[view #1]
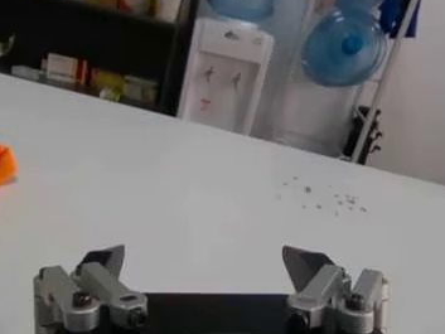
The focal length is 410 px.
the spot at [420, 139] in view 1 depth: 2.01 metres
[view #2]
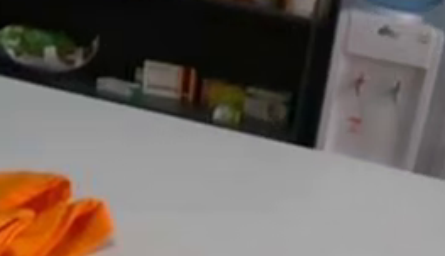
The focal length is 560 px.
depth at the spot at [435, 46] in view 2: 1.47 metres
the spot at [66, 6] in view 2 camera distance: 2.20 metres
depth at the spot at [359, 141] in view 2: 1.63 metres
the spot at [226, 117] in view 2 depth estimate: 1.84 metres
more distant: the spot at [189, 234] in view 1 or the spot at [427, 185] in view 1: the spot at [427, 185] in view 1
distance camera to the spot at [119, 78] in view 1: 1.86 metres
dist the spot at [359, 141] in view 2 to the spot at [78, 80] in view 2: 1.01 metres
